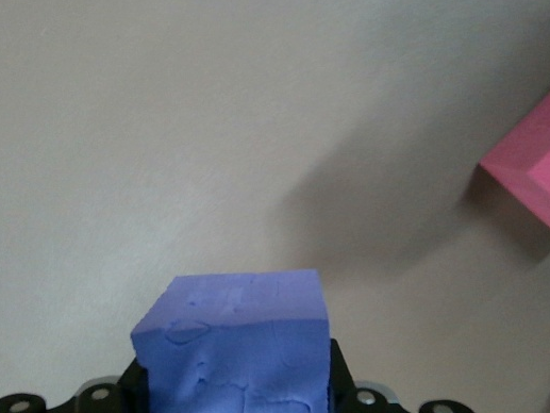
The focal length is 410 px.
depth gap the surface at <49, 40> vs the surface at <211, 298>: 11.0 centimeters
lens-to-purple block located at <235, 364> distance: 12.2 centimeters
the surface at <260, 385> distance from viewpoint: 12.2 centimeters
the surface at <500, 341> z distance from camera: 26.0 centimeters
